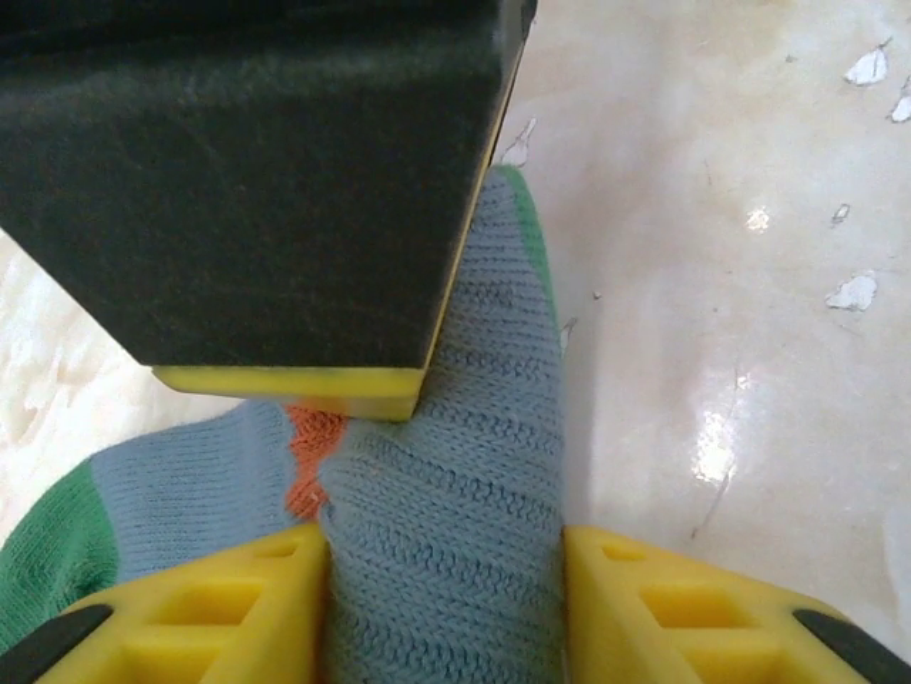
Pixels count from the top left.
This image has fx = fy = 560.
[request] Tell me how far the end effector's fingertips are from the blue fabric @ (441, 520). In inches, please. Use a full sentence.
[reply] The distance separating the blue fabric @ (441, 520) from the fingertips is 0.6 inches.
